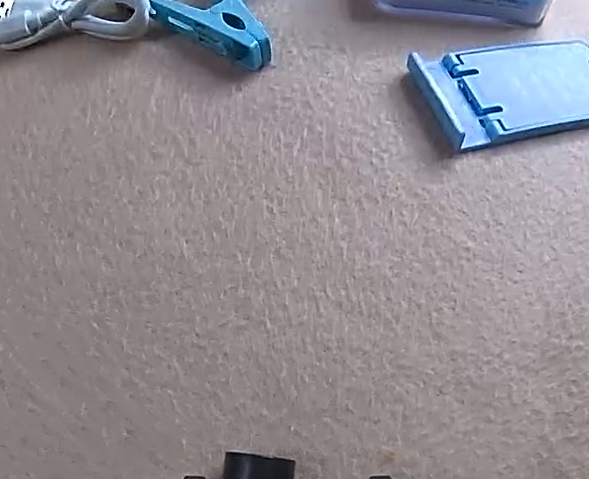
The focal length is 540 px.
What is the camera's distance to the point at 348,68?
0.174m

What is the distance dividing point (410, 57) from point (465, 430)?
0.116 meters

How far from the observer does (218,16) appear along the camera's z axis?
6.74 inches

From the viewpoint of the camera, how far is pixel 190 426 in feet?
0.417

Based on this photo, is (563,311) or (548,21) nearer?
(563,311)

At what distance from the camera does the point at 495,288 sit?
5.51 inches

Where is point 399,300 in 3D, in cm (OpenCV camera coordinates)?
(2.8, 1.6, 13.9)

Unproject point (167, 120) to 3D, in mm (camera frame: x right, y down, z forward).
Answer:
(-40, -40, 168)

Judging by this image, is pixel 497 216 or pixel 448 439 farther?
pixel 497 216

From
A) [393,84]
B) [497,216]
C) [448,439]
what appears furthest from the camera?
[393,84]

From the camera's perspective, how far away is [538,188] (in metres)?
0.153

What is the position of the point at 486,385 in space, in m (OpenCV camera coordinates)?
(0.050, 0.036, 0.129)

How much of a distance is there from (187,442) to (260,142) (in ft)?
0.294

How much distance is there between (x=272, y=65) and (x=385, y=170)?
5.5cm

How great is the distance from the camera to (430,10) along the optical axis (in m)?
0.184

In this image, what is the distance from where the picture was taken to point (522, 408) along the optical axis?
0.126 m

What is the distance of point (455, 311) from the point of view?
0.137m

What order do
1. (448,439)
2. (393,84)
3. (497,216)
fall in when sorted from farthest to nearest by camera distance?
(393,84)
(497,216)
(448,439)

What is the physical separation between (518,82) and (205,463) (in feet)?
0.502

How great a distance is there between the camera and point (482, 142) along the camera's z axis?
0.157 metres

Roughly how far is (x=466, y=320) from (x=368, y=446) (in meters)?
0.042

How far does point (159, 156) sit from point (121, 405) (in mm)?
76
